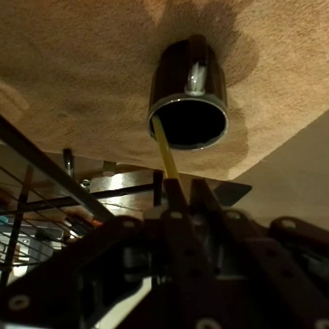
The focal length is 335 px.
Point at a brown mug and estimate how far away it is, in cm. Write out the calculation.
Position in the image: (170, 77)
Edge pixels: (183, 39), (189, 150)
Span in the image = sqrt((189 - 183)^2 + (150 - 39)^2) = 111 px
True span: about 10.5 cm
Depth = focal length * true span / span in the image = 335 * 10.5 / 111 = 31.7 cm
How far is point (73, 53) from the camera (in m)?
0.34
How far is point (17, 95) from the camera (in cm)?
40.0
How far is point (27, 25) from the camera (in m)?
0.32
